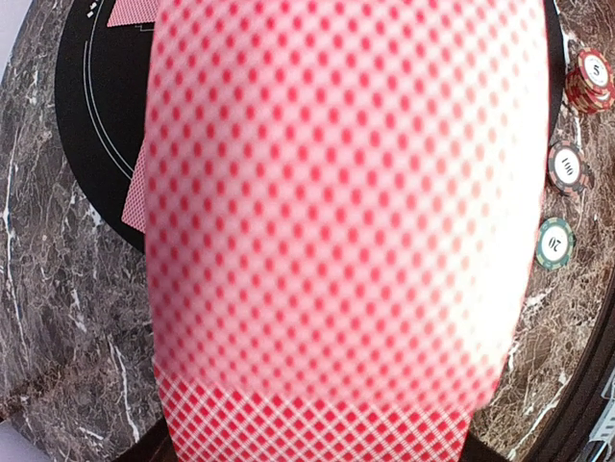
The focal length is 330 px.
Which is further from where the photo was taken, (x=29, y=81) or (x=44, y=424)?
(x=44, y=424)

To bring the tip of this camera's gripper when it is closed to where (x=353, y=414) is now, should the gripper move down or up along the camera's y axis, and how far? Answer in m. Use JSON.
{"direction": "up", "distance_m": 0.022}

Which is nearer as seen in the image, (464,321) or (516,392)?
(464,321)

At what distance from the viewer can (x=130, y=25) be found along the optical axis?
0.236 m

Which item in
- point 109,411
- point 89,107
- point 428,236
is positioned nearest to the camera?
point 428,236

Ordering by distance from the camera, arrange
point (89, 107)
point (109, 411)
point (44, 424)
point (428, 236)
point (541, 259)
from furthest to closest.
point (44, 424) > point (109, 411) > point (89, 107) > point (541, 259) > point (428, 236)

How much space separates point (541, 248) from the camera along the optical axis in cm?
19.9

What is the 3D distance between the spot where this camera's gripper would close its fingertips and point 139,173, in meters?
0.223

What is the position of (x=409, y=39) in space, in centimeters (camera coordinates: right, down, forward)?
(1.6, -2.8, 4.1)

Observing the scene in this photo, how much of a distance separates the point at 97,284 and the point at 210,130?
0.927ft

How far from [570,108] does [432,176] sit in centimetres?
27.0

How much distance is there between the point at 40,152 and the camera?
0.263 metres

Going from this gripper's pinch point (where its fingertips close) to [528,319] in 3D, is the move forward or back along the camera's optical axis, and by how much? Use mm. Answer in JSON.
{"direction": "forward", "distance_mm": 121}

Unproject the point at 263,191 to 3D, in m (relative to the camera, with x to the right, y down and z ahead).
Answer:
(-0.005, -0.006, 0.048)

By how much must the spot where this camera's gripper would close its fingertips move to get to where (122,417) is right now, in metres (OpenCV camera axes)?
(-0.188, 0.140, 0.182)

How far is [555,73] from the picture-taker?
0.627ft

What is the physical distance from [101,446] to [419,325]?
0.423 metres

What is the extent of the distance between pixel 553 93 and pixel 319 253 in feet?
0.898

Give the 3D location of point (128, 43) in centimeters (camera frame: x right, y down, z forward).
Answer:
(-15.5, -17.1, 23.8)

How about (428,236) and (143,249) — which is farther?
(143,249)

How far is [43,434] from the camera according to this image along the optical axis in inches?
12.04

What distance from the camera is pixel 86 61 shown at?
0.245 metres

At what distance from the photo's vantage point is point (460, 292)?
0.046 m

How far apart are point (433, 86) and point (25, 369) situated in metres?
0.490

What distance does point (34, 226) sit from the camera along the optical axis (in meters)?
0.271

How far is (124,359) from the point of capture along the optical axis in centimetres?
26.6

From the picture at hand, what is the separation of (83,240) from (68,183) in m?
0.057
